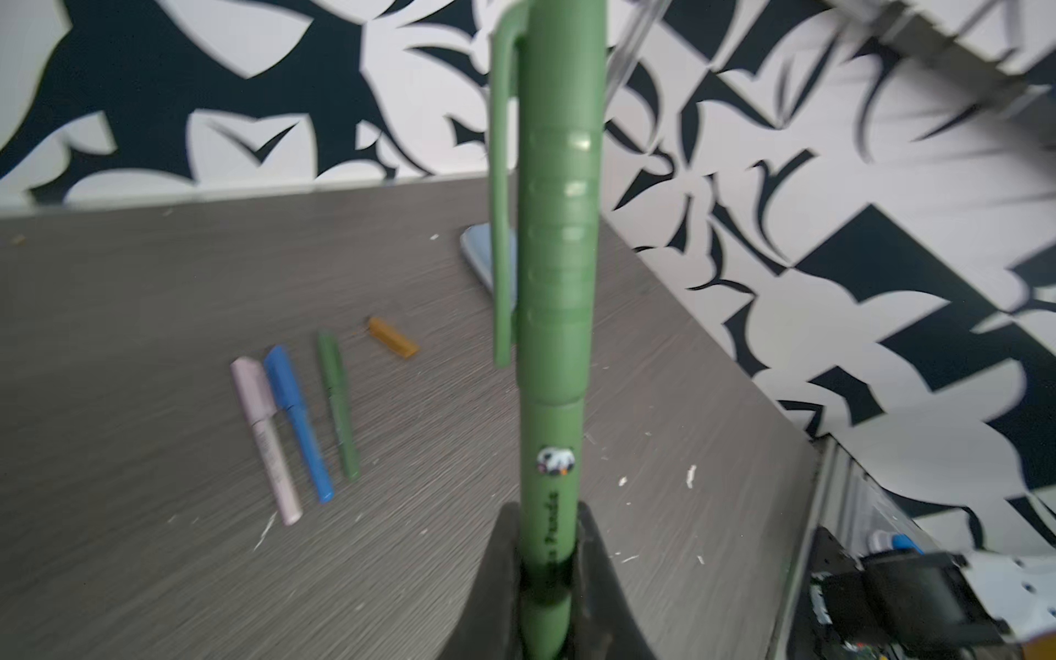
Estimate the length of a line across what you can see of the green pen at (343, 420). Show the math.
Real span ≈ 13.7 cm
Opposite edges: (324, 331), (356, 479)
Apparent span = √((356 − 324)² + (479 − 331)²) = 151 px
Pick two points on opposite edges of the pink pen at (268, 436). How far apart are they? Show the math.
Real span ≈ 13.8 cm
Opposite edges: (242, 357), (297, 519)
Apparent span = √((297 − 242)² + (519 − 357)²) = 171 px
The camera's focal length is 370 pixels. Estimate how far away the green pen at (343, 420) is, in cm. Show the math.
Distance from the camera = focal length × real span ÷ apparent span = 370 × 13.7 ÷ 151 = 33.6 cm
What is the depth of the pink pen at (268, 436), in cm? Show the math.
Distance from the camera = focal length × real span ÷ apparent span = 370 × 13.8 ÷ 171 = 29.9 cm
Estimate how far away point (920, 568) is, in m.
0.36
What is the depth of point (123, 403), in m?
0.28
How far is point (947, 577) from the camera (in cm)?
34.5
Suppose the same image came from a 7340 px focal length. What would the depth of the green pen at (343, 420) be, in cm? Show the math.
Distance from the camera = focal length × real span ÷ apparent span = 7340 × 13.7 ÷ 151 = 665.9 cm
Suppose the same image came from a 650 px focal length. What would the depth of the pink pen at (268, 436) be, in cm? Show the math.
Distance from the camera = focal length × real span ÷ apparent span = 650 × 13.8 ÷ 171 = 52.5 cm
